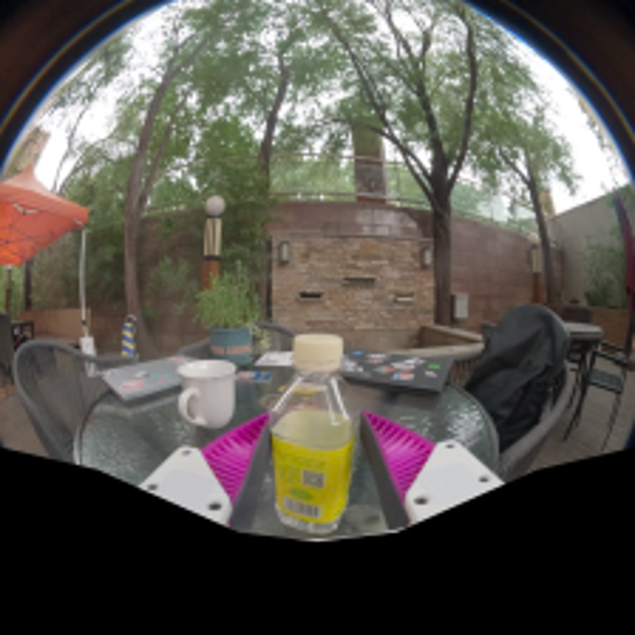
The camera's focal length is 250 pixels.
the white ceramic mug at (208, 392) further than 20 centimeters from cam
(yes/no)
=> yes
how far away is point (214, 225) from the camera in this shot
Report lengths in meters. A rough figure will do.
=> 2.41 meters
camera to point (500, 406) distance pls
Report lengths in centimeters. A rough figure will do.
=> 43 centimeters
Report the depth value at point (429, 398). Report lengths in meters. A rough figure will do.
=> 0.44 meters
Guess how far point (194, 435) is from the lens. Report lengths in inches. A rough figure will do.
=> 12 inches
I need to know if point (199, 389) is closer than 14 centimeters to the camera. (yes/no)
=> no
